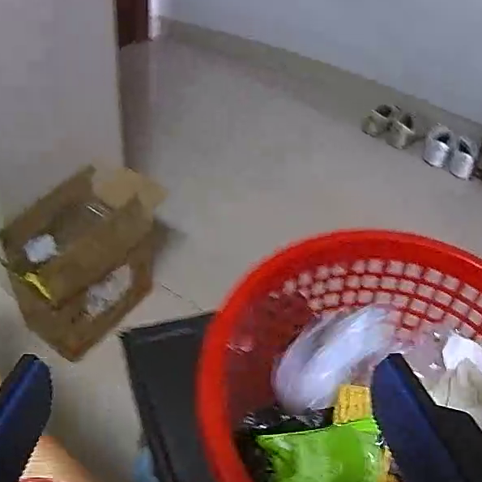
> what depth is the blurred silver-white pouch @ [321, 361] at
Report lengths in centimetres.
Maybe 26.2 cm.
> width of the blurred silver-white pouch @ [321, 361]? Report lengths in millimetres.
About 38 mm, judging by the image.
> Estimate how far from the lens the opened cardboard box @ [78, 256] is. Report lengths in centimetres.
Depth: 86.0 cm.
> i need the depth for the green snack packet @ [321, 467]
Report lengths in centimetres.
Somewhere near 18.5 cm.
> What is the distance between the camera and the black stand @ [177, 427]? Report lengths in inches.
Close to 14.3 in.
